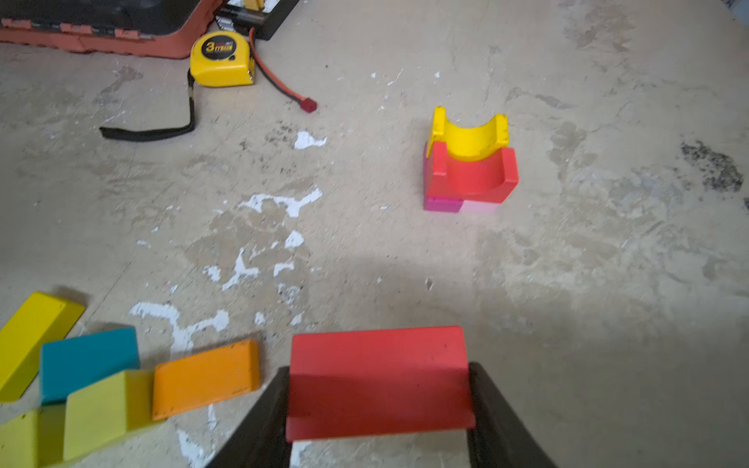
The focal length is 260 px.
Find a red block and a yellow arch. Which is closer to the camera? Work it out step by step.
Red block: at (375, 382), depth ≈ 8.4 cm
Yellow arch: at (474, 143), depth ≈ 21.9 cm
Depths: 8.4 < 21.9
Closer: red block
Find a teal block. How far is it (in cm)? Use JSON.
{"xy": [79, 361], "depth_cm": 15.7}
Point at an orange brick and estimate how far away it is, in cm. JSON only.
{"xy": [214, 376], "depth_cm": 15.8}
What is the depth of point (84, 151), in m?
0.24
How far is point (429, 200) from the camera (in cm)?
21.2
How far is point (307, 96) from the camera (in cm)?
27.8
